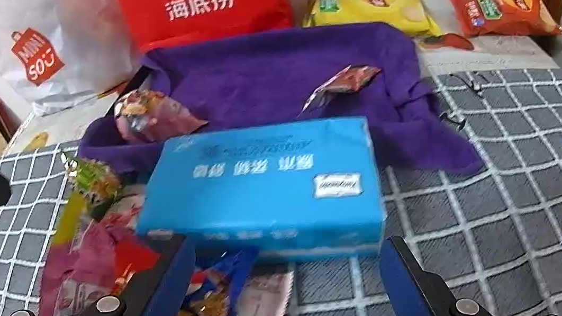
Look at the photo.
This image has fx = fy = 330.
For a loop over y counting up from 0 in top-left-origin pixel coordinates, which is reached first, the yellow rice-cracker packet at pixel (401, 9) or the blue tissue pack? the yellow rice-cracker packet
From the viewpoint of someone standing in front of the camera but facing toward the lens, on which side, left or right, does the blue tissue pack sit relative to the yellow rice-cracker packet at pixel (401, 9)? right
After a horizontal flip (left swapped with right), which half of the image would the yellow rice-cracker packet at pixel (401, 9) be in, right or left? left
Would the yellow rice-cracker packet at pixel (401, 9) lead if the yellow rice-cracker packet at pixel (401, 9) and the blue tissue pack got reeled in toward the camera together? no
If the blue tissue pack were moved to exactly where the yellow rice-cracker packet at pixel (401, 9) is, would it look bigger in the photo? no
